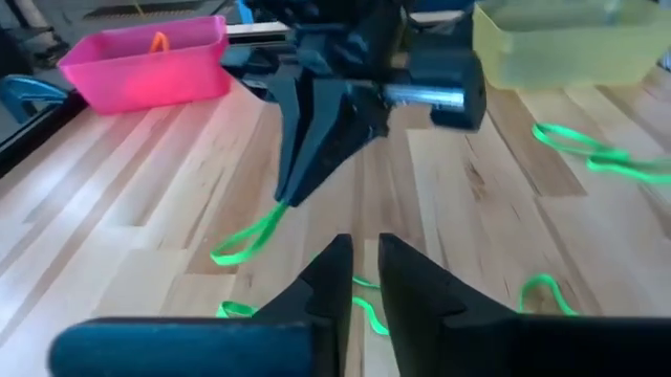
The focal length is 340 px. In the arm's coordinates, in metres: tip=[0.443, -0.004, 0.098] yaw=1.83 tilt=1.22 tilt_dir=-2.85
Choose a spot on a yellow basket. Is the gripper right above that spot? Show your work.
Yellow basket: pixel (550, 43)
Spot straight below the gripper: below the image
Error right in the image ≈ 0.208 m
Error up in the image ≈ 0.299 m
Image right, in the arm's axes = (cos(yaw), sin(yaw)) = (cos(1.83), sin(1.83)) = (-0.256, 0.967)
Image up, in the arm's axes = (-sin(yaw), cos(yaw)) = (-0.967, -0.256)
Move = error right × image right + error up × image up = 0.208 × (-0.256, 0.967) + 0.299 × (-0.967, -0.256) = (-0.342, 0.125) m
Goal = tip + move = (0.443, -0.004) + (-0.342, 0.125) = (0.101, 0.121) m
Distance to move = √((-0.342)² + 0.125²) = 0.364 m
Lined up (within 0.02 m)? 0.364 ≥ 0.02, so no
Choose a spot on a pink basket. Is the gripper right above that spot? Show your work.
Pink basket: pixel (129, 79)
Spot straight below the gripper: below the image
Error right in the image ≈ -0.259 m
Error up in the image ≈ 0.310 m
Image right, in the arm's axes = (cos(yaw), sin(yaw)) = (cos(1.83), sin(1.83)) = (-0.256, 0.967)
Image up, in the arm's axes = (-sin(yaw), cos(yaw)) = (-0.967, -0.256)
Move = error right × image right + error up × image up = -0.259 × (-0.256, 0.967) + 0.310 × (-0.967, -0.256) = (-0.233, -0.330) m
Goal = tip + move = (0.443, -0.004) + (-0.233, -0.330) = (0.210, -0.334) m
Distance to move = √((-0.233)² + (-0.330)²) = 0.404 m
Lined up (within 0.02 m)? 0.404 ≥ 0.02, so no
